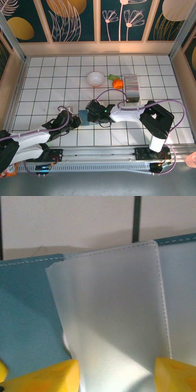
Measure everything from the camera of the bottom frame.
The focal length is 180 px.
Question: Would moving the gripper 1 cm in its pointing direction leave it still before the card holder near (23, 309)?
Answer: yes

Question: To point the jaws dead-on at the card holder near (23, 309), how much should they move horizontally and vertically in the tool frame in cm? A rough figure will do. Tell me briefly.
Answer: 6 cm left and 2 cm up in the tool frame.

